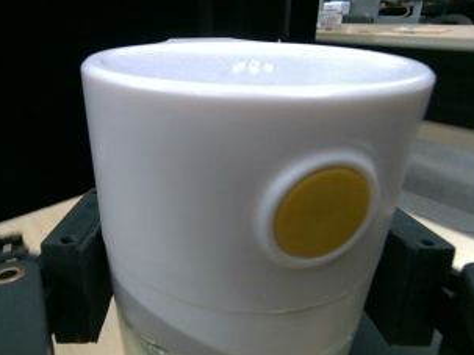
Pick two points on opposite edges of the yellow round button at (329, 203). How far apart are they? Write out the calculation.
Real span ~ 1.7 cm
Edges: (283, 250), (359, 174)
Span in the image = sqrt((359 - 283)**2 + (250 - 174)**2) = 107 px
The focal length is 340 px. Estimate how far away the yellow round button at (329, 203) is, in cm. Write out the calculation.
Depth = focal length * real span / span in the image = 340 * 1.7 / 107 = 5.4 cm
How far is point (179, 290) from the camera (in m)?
0.063
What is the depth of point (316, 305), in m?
0.064
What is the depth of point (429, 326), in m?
0.076
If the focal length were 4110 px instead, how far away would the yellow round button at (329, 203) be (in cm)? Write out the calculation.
Depth = focal length * real span / span in the image = 4110 * 1.7 / 107 = 65.3 cm
